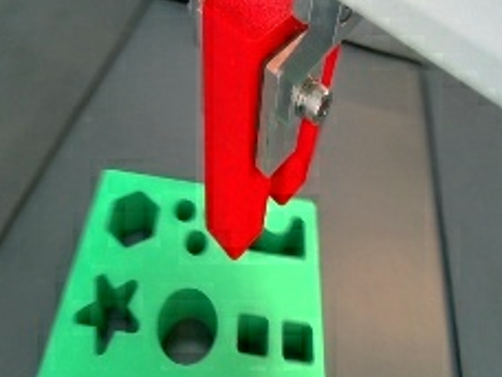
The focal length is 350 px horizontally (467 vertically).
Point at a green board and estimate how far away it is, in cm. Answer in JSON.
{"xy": [157, 336], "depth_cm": 29.7}
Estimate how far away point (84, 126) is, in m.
0.473
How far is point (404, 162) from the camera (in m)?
0.479
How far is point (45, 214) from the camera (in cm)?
40.1
